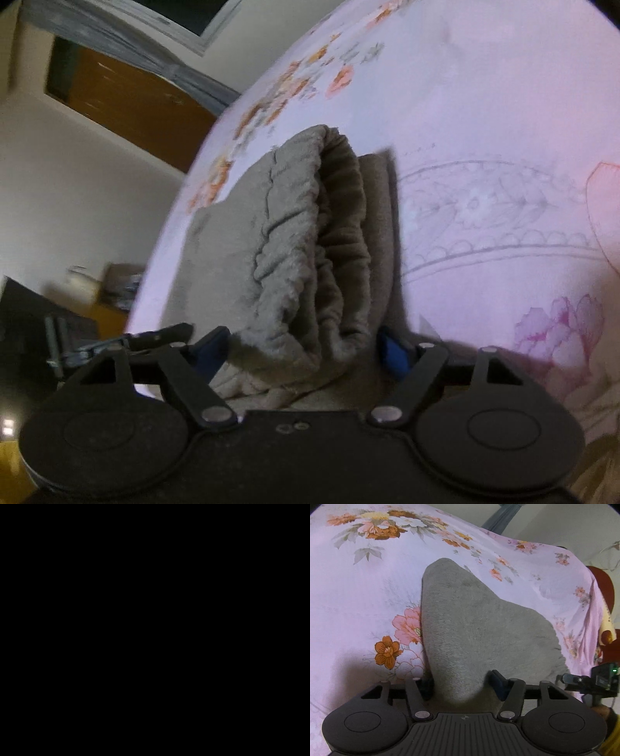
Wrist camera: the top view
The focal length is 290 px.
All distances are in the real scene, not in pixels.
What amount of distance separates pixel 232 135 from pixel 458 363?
82.2cm

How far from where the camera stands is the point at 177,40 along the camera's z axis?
4.699 ft

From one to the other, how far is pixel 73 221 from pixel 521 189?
2593mm

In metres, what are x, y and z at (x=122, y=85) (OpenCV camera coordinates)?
(-1.487, -1.459, 1.661)

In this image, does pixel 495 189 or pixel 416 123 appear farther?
pixel 416 123

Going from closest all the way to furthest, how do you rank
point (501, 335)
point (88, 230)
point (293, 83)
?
point (501, 335)
point (293, 83)
point (88, 230)

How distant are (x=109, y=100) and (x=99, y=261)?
1405 millimetres

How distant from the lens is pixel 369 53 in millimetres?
300

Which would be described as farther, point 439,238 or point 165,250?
point 165,250

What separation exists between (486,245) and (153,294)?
73.5 cm

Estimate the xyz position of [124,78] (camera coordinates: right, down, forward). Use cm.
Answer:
(-144.9, -148.6, 161.1)

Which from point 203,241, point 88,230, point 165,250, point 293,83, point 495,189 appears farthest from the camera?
point 88,230

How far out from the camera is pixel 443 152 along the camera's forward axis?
0.157 meters

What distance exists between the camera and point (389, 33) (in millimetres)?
284

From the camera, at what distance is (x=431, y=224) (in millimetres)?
148

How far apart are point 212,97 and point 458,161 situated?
2.060 meters

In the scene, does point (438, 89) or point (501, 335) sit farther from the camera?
point (438, 89)

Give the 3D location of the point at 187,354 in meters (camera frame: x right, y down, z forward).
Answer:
(-0.041, 0.032, 0.092)

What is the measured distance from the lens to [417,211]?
15.9 centimetres

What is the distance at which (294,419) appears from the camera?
0.184ft

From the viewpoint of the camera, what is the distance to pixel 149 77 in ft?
5.375

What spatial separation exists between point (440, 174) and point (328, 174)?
68 mm

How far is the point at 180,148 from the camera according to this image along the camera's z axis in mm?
2290
